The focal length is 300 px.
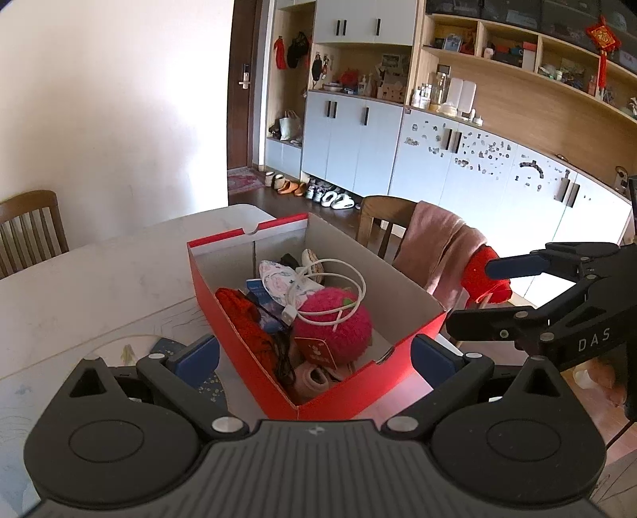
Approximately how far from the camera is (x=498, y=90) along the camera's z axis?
1485 mm

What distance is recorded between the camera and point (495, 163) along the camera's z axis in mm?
1480

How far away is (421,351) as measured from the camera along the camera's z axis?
0.12 metres

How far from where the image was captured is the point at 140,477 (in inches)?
1.46

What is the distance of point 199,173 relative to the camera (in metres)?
1.30

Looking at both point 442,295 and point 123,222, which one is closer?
point 442,295

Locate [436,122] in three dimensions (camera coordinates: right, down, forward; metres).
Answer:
(0.784, -0.929, 1.660)

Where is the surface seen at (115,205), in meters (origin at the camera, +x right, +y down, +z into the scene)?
(-0.883, -0.265, 1.078)

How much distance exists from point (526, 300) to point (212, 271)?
1999 mm

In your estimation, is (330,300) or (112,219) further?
(112,219)

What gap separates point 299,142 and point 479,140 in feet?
5.65

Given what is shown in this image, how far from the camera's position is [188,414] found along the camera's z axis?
6.1 cm

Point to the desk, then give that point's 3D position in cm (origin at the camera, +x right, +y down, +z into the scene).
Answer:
(99, 274), at (-41.0, 1.7, 45.6)

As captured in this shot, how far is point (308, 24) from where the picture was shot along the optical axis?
225.4 cm

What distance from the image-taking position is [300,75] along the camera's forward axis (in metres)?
2.57

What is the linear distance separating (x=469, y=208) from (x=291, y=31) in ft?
8.17

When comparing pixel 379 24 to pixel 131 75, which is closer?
pixel 131 75

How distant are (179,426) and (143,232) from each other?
64.8 centimetres
